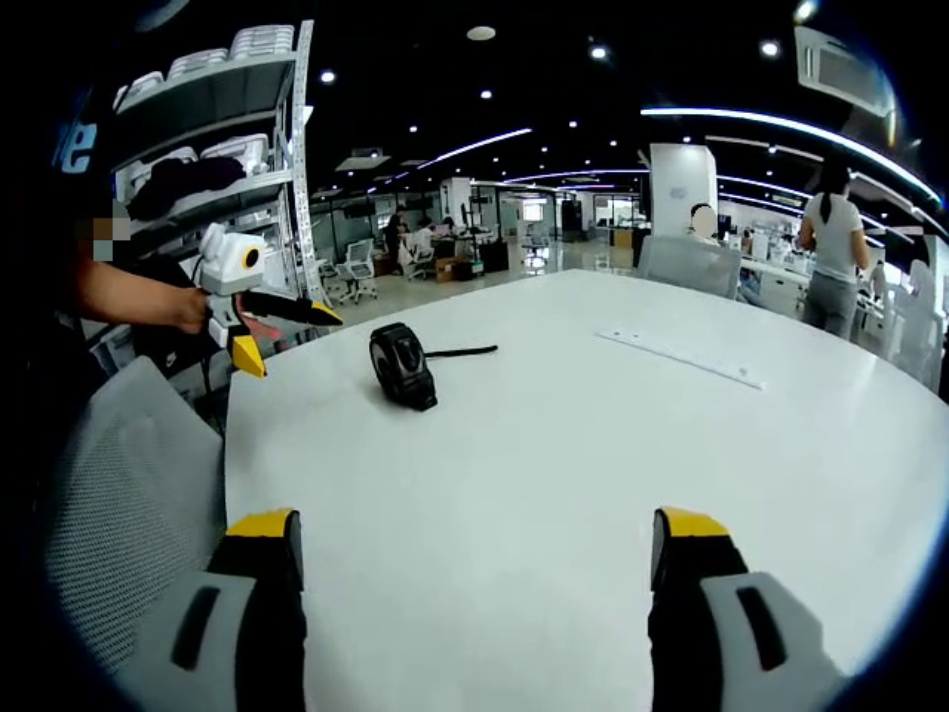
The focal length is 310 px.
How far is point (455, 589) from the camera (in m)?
0.16
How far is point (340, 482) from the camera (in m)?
0.25
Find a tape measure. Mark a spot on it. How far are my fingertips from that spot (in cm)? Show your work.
Where the fingertips would meet: at (489, 510), depth ≈ 12.5 cm
Tape measure: at (402, 364), depth ≈ 34.2 cm
Ahead = object depth - fingertip depth = 34.2 - 12.5 = 21.7 cm
Right of the fingertips ≈ -9.0 cm
Down from the fingertips ≈ -6.5 cm
Straight-line distance = √(ahead² + right² + down²) = √(21.7² + (-9.0)² + (-6.5)²) = 24.4 cm
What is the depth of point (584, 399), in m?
0.35
